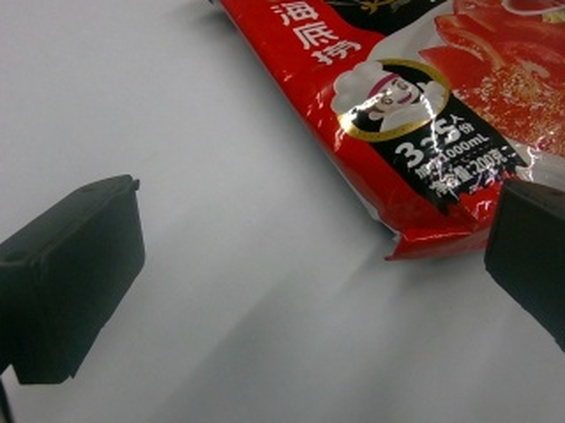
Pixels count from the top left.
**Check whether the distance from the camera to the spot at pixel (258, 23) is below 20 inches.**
yes

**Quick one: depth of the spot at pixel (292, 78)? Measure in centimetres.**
Roughly 15.7 centimetres.

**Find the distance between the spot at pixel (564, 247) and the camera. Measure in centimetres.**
Depth: 6.9 centimetres.

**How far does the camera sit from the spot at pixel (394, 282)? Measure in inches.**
Roughly 5.1 inches from the viewpoint.

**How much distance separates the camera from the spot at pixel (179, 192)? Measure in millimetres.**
That's 155 millimetres.

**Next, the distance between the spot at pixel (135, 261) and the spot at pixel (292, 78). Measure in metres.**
Roughly 0.103 metres in a straight line.

